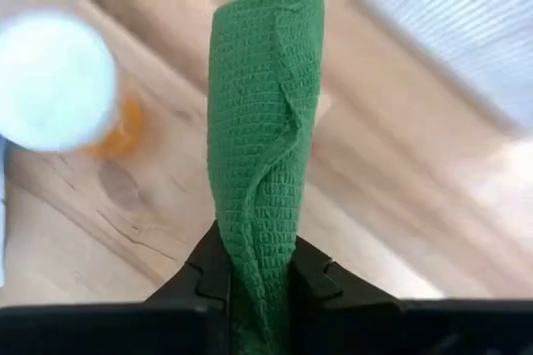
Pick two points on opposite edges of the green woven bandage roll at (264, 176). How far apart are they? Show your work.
True size ≈ 2.5 cm
Endpoints: (210, 174), (303, 179)
Size in pixels = sqrt((303 - 210)^2 + (179 - 174)^2) = 93 px
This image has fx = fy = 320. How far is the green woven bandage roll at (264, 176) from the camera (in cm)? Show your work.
Distance from the camera = focal length * true size / size in pixels = 320 * 2.5 / 93 = 8.6 cm
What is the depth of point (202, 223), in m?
0.17
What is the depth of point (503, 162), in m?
0.18
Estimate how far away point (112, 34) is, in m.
0.17
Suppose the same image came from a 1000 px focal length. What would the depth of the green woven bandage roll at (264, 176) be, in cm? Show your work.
Distance from the camera = focal length * true size / size in pixels = 1000 * 2.5 / 93 = 26.9 cm
